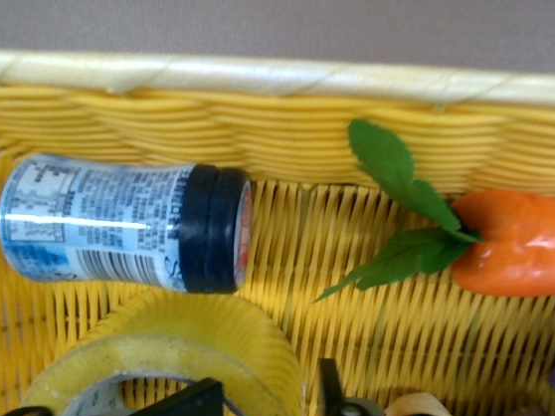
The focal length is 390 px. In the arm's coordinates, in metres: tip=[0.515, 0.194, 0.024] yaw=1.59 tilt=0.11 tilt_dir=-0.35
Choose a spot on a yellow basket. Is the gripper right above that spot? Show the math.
Yellow basket: at (274, 75)
Where the gripper would land: (270, 380)
Offset right in the image ≈ 0.007 m
Offset up in the image ≈ 0.114 m
Image right, in the arm's axes = (cos(yaw), sin(yaw)) = (cos(1.59), sin(1.59)) = (-0.019, 1.000)
Image up, in the arm's axes = (-sin(yaw), cos(yaw)) = (-1.000, -0.019)
Move = offset right × image right + offset up × image up = 0.007 × (-0.019, 1.000) + 0.114 × (-1.000, -0.019) = (-0.114, 0.005) m
Target = tip + move = (0.515, 0.194) + (-0.114, 0.005) = (0.401, 0.199) m
Length of the move = √((-0.114)² + 0.005²) = 0.114 m
Lined up (within 0.02 m)? 0.114 ≥ 0.02, so no
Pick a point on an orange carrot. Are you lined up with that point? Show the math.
Orange carrot: at (537, 244)
Where the gripper would land: (270, 380)
Offset right in the image ≈ 0.095 m
Offset up in the image ≈ 0.063 m
Image right, in the arm's axes = (cos(yaw), sin(yaw)) = (cos(1.59), sin(1.59)) = (-0.019, 1.000)
Image up, in the arm's axes = (-sin(yaw), cos(yaw)) = (-1.000, -0.019)
Move = offset right × image right + offset up × image up = 0.095 × (-0.019, 1.000) + 0.063 × (-1.000, -0.019) = (-0.065, 0.094) m
Target = tip + move = (0.515, 0.194) + (-0.065, 0.094) = (0.450, 0.288) m
Length of the move = √((-0.065)² + 0.094²) = 0.114 m
Lined up (within 0.02 m)? 0.114 ≥ 0.02, so no
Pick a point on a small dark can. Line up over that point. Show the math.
Small dark can: at (124, 224)
Where the gripper would land: (270, 380)
Offset right in the image ≈ -0.046 m
Offset up in the image ≈ 0.072 m
Image right, in the arm's axes = (cos(yaw), sin(yaw)) = (cos(1.59), sin(1.59)) = (-0.019, 1.000)
Image up, in the arm's axes = (-sin(yaw), cos(yaw)) = (-1.000, -0.019)
Move = offset right × image right + offset up × image up = -0.046 × (-0.019, 1.000) + 0.072 × (-1.000, -0.019) = (-0.071, -0.047) m
Target = tip + move = (0.515, 0.194) + (-0.071, -0.047) = (0.444, 0.147) m
Length of the move = √((-0.071)² + (-0.047)²) = 0.085 m
Already lined up (within 0.02 m)? 0.085 ≥ 0.02, so no
